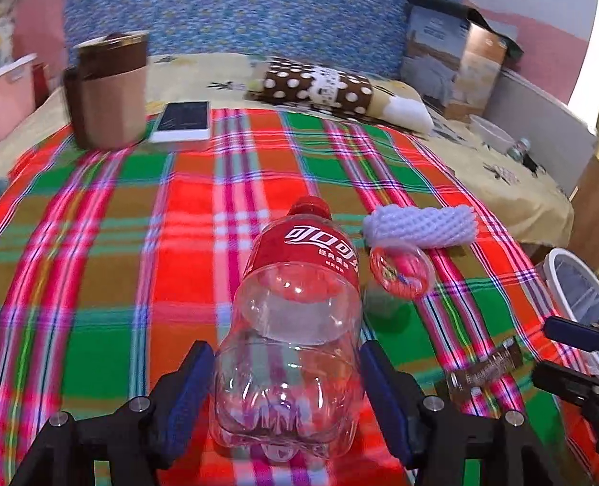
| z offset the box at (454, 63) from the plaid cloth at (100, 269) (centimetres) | 79.3 |
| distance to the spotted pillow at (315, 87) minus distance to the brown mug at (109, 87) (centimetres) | 45.1 |
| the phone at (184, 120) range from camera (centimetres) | 32.8 |
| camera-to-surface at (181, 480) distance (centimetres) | 9.3 |
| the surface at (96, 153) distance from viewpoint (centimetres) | 26.3 |
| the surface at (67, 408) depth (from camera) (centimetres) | 9.9 |
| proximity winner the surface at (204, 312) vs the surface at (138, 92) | surface at (204, 312) |
